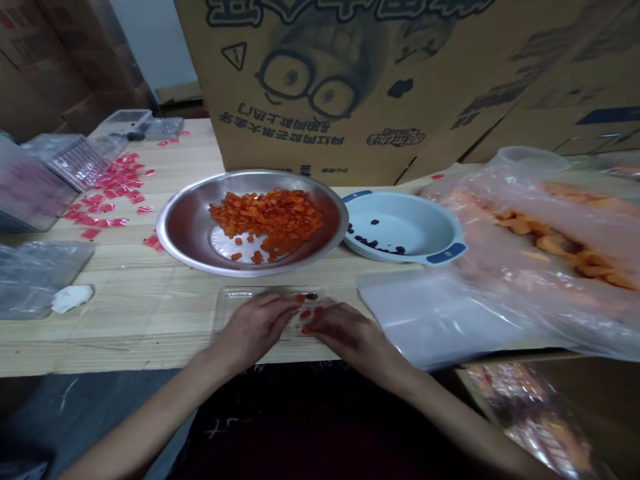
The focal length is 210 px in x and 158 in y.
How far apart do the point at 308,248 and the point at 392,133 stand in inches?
14.54

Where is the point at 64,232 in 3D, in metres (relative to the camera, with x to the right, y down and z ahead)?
(-0.639, -0.028, 0.393)

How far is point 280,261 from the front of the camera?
1.434 feet

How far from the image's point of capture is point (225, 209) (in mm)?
485

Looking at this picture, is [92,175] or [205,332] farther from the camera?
[92,175]

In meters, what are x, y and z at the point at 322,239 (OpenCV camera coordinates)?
(0.002, -0.002, 0.459)

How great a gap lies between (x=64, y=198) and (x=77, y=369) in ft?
1.90

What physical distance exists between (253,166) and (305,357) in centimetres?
55.6

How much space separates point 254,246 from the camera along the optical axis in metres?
0.46

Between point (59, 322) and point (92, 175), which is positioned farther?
point (92, 175)

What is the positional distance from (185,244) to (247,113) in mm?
369

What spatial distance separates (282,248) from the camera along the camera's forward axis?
1.523ft

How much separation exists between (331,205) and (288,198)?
0.11 m

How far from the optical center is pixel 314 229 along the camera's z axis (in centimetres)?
48.1

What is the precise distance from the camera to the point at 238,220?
475 mm

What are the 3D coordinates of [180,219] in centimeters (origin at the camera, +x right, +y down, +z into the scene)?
(-28.6, -5.8, 38.1)

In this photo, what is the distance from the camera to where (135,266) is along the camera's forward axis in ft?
1.21

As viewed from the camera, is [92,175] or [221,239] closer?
[221,239]

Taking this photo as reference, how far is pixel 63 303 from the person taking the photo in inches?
11.28

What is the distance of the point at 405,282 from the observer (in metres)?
0.47

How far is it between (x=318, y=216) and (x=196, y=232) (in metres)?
0.28
